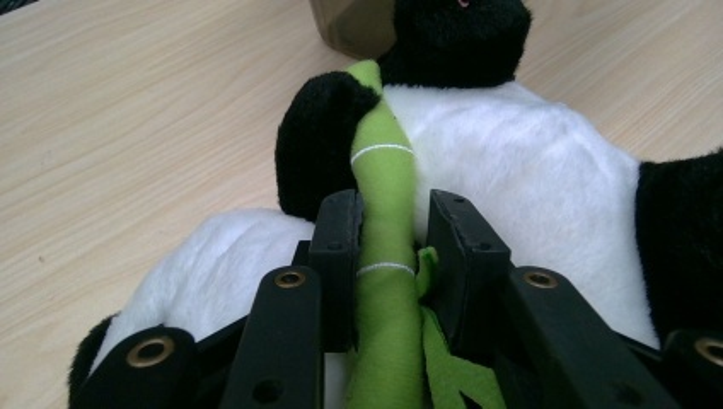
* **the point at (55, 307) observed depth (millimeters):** 207
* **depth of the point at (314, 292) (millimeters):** 67
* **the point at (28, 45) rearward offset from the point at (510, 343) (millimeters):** 263
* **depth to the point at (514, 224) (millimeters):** 91
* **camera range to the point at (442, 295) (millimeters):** 85
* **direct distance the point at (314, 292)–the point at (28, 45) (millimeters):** 427
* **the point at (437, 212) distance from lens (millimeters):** 92
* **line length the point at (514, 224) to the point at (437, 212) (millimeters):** 19
